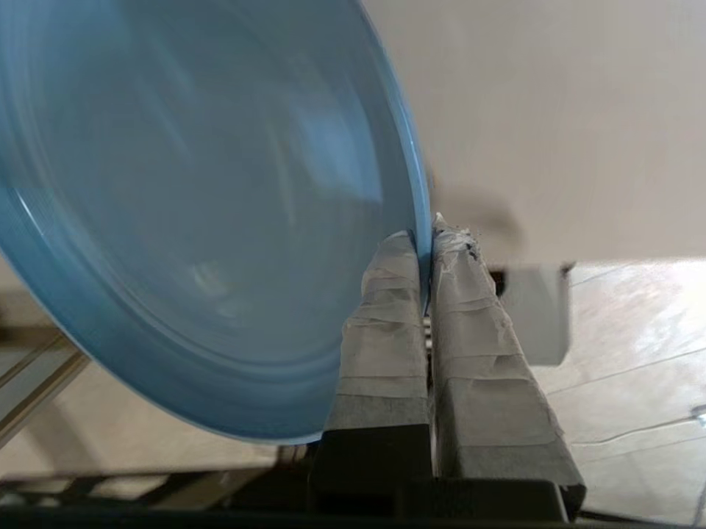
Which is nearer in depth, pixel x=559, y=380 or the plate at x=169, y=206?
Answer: The plate at x=169, y=206.
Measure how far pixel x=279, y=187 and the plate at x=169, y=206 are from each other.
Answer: 6.1 cm.
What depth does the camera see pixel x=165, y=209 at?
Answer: 22.1 cm.
